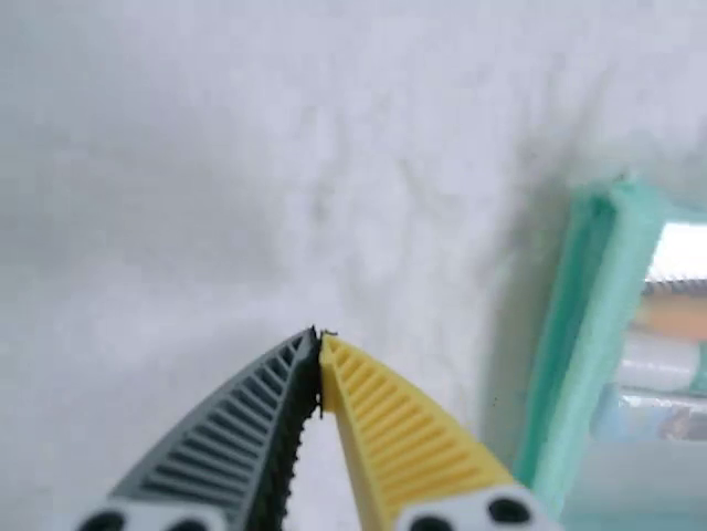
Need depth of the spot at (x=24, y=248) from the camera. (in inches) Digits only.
5.7
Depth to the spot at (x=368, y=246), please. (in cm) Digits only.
14.4
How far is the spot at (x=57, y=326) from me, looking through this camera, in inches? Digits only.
6.1
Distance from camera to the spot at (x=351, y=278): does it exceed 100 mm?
Yes
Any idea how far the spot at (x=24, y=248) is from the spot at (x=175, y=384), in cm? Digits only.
6.0
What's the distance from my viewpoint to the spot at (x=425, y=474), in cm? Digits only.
8.7
